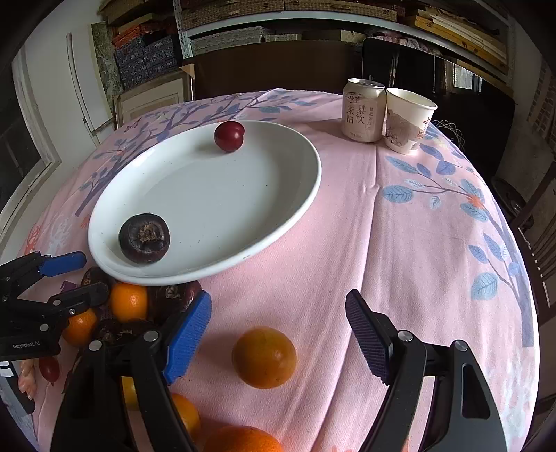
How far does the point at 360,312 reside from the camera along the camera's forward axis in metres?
0.092

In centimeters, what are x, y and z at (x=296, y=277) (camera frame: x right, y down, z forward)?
(1.2, 3.0, 15.8)

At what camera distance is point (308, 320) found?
0.138 meters

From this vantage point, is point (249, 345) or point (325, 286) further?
point (325, 286)

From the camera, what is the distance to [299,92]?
42.6cm

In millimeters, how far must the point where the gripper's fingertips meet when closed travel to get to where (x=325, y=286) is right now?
39

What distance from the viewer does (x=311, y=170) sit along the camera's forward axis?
182 millimetres

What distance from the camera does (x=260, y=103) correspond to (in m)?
0.387

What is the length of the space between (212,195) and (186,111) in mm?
369

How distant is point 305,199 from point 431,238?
0.124m

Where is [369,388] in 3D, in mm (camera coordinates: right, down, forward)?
(57, 96, 102)

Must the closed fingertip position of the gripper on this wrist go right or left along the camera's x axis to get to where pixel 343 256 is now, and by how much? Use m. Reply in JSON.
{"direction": "right", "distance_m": 0.050}

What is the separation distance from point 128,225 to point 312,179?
161mm

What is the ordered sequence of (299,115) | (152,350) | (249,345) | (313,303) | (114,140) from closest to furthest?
(152,350), (249,345), (313,303), (299,115), (114,140)

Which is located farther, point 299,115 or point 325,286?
point 299,115

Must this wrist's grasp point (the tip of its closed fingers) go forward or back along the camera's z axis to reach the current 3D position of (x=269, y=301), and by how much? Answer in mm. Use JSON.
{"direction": "forward", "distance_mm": 19}

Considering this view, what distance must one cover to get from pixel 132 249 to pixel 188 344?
0.358 ft

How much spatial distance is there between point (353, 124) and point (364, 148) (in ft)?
0.125

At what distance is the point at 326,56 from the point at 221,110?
742 millimetres

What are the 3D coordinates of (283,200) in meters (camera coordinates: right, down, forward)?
(0.004, -0.033, 0.189)

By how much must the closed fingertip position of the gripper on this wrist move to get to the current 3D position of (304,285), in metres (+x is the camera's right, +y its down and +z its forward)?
(0.017, -0.001, 0.025)

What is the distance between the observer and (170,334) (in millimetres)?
73

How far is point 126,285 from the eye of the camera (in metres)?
0.126

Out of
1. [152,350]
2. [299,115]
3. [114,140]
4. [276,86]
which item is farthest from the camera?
[276,86]

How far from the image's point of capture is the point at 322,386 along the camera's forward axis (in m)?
0.107

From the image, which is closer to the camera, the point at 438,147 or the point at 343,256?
the point at 343,256

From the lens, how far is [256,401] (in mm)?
106
